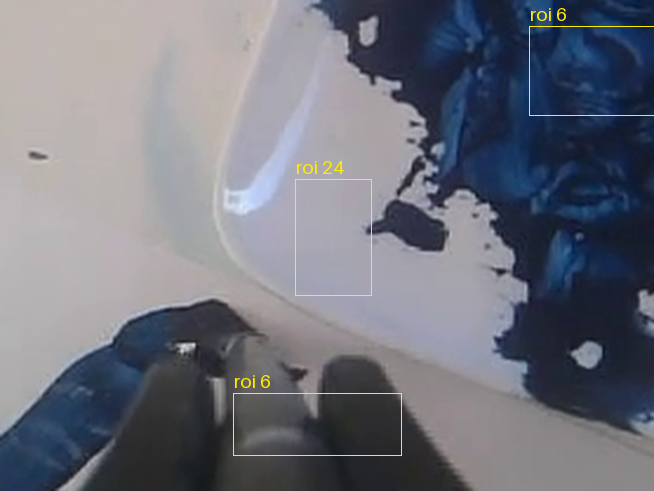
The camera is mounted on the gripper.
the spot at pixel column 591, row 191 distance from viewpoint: 32.8 centimeters.
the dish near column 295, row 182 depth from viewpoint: 33.5 centimeters.
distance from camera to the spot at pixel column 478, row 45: 35.2 centimeters.
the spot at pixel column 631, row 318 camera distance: 31.1 centimeters.
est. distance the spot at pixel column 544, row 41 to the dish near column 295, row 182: 8.7 centimeters.
